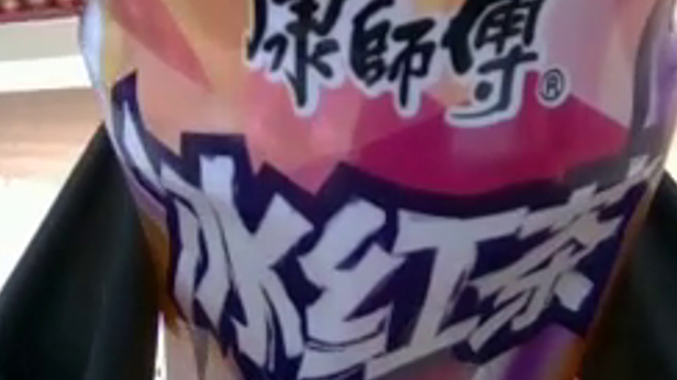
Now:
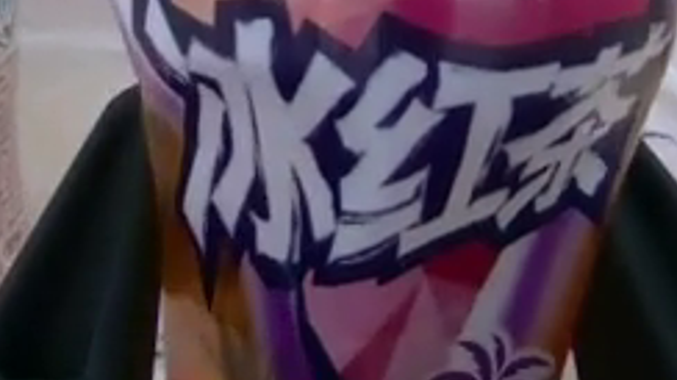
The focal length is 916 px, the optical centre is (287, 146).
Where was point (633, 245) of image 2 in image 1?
on the gripper
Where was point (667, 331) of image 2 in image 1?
on the gripper
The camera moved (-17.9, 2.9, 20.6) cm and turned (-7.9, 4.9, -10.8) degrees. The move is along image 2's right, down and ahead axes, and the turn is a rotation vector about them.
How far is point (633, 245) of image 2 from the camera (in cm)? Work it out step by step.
Same point in image 1: it moves with the camera, so can't triangulate
Depth by eye ~ 9.6 cm
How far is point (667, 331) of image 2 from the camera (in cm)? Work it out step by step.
Same point in image 1: it moves with the camera, so can't triangulate
Depth by eye ~ 8.6 cm
